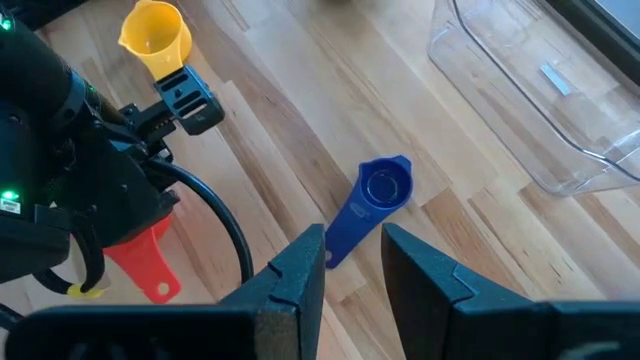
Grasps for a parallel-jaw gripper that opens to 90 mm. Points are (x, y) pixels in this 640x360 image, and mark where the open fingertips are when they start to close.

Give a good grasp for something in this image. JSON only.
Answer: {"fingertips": [[342, 183], [387, 231]]}

